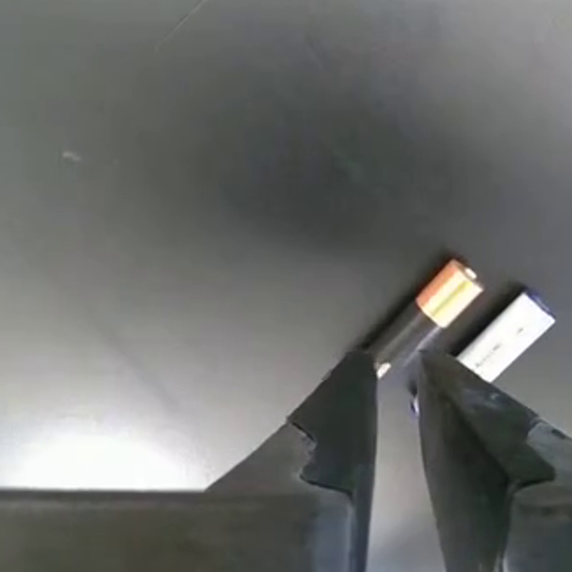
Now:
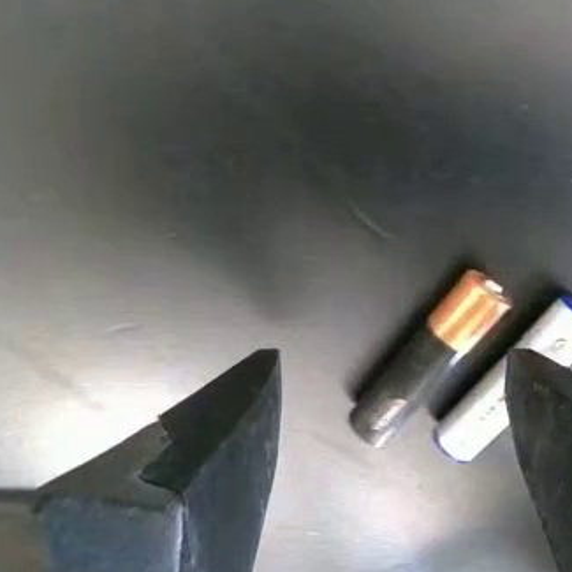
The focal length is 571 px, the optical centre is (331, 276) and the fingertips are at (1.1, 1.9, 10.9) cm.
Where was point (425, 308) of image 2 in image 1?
[415, 288]
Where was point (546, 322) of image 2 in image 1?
[511, 310]
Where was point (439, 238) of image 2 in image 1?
[431, 232]
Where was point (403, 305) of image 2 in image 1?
[399, 284]
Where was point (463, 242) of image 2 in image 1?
[450, 238]
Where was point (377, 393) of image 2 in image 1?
[370, 356]
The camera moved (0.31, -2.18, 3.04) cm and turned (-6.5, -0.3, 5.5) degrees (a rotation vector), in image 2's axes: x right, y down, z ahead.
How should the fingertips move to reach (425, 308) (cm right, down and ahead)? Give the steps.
Match in image 1: (415, 288)
Lens distortion: small
Corrected for the turn = (415, 288) rotated by (6.5, 0.3, -5.5) degrees = (416, 215)
Parallax in y = 215 - 308 = -93 px
Pixels from centre = 215 - 276 = -61 px
Depth = (focal length * move down - pixels from centre * move ahead) / parallax = (571 * (-2.18) - (-61) * 3.04) / (-93) = (-1244.78 - (-185.44)) / (-93) = -1059.34 / (-93) = 11.4 cm
Right of the camera = (x - centre x) * depth / focal length = (425 - 331) * 11.4 / 571 = 1.9 cm
Down from the camera = (y - centre y) * depth / focal length = (308 - 276) * 11.4 / 571 = 0.6 cm
Offset = (right, down, depth) - fingertips = (1.9, 0.6, 11.4) - (1.1, 1.9, 10.9) = (0.8, -1.3, 0.5) cm
Between the fingers? maybe
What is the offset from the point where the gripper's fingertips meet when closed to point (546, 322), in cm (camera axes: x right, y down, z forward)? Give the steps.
Match in image 1: (511, 310)
Lens distortion: small
Corrected for the turn = (511, 310) rotated by (6.5, 0.3, -5.5) degrees = (514, 228)
Parallax in y = 228 - 322 = -94 px
Pixels from centre = 228 - 276 = -48 px
Depth = (focal length * move down - pixels from centre * move ahead) / parallax = (571 * (-2.18) - (-48) * 3.04) / (-94) = (-1244.78 - (-145.92)) / (-94) = -1098.86 / (-94) = 11.7 cm
Right of the camera = (x - centre x) * depth / focal length = (546 - 331) * 11.7 / 571 = 4.4 cm
Down from the camera = (y - centre y) * depth / focal length = (322 - 276) * 11.7 / 571 = 0.9 cm
Offset = (right, down, depth) - fingertips = (4.4, 0.9, 11.7) - (1.1, 1.9, 10.9) = (3.3, -1.0, 0.8) cm
Between the fingers? maybe
